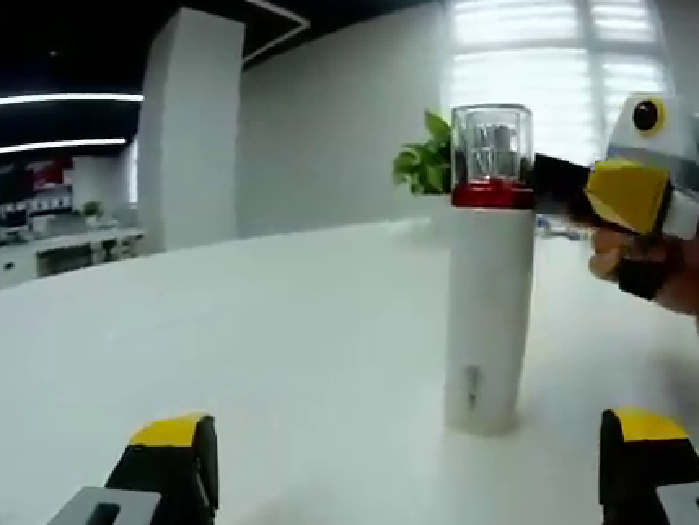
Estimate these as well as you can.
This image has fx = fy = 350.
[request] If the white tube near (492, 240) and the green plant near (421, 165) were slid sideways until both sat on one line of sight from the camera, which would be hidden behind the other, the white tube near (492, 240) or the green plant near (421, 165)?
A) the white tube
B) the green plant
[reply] B) the green plant
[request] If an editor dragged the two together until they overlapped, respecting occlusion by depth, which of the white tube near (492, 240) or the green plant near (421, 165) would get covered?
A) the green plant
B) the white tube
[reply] A) the green plant
